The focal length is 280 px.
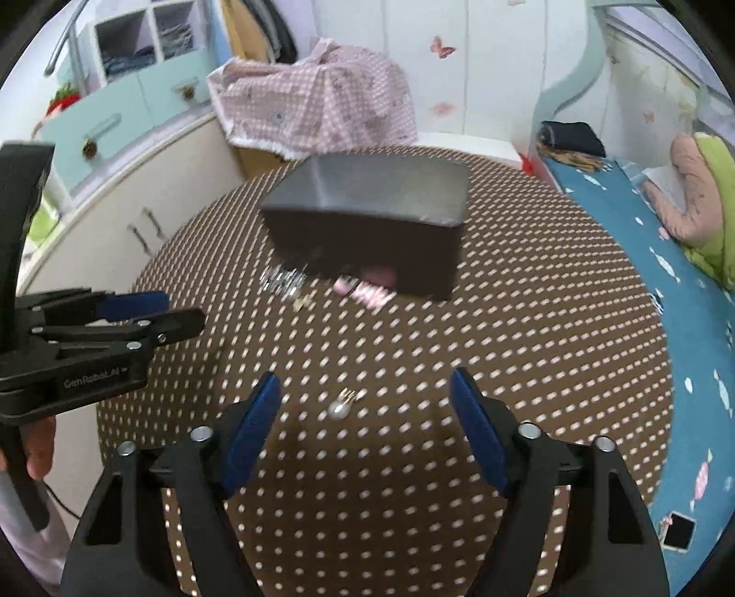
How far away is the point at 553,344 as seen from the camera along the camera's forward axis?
0.551ft

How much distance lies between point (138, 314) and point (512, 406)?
0.840ft

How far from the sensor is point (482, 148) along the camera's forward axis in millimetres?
1156

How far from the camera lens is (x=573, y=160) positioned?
3.001 ft

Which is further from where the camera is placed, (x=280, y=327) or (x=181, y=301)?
(x=181, y=301)

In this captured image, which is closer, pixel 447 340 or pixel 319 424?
pixel 319 424

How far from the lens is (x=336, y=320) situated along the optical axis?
20.4 centimetres

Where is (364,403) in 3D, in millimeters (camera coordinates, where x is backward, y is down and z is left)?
(-163, 59, -1)

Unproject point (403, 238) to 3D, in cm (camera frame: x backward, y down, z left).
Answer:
(-16.9, -4.1, -2.4)

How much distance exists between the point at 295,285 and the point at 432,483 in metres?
0.176

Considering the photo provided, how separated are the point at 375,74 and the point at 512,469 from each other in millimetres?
1311

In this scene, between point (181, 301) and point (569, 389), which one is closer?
point (569, 389)

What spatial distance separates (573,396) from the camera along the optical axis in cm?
14.2

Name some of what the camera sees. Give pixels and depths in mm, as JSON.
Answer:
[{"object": "pearl earring", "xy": [339, 409], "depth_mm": 157}, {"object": "dotted tablecloth", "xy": [528, 321], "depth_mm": 183}]

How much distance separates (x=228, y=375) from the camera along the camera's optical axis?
7.22 inches

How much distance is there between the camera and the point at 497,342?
0.177m

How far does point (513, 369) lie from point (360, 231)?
0.134 metres

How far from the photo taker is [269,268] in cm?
24.8
